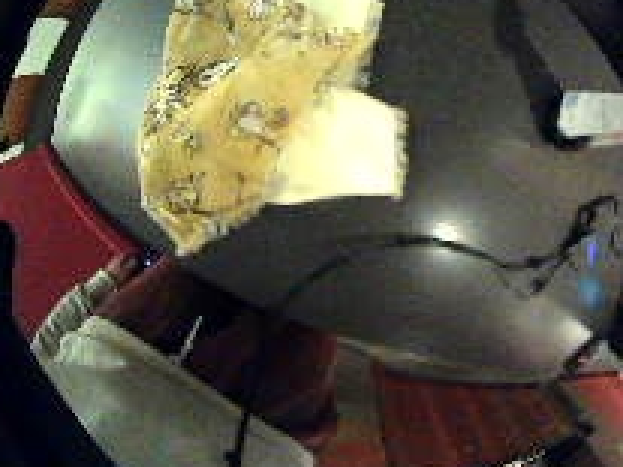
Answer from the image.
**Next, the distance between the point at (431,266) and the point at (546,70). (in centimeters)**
33.0

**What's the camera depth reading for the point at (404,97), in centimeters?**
23.4

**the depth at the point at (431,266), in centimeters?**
29.8

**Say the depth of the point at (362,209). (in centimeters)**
29.1

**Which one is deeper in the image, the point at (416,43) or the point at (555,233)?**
point at (555,233)

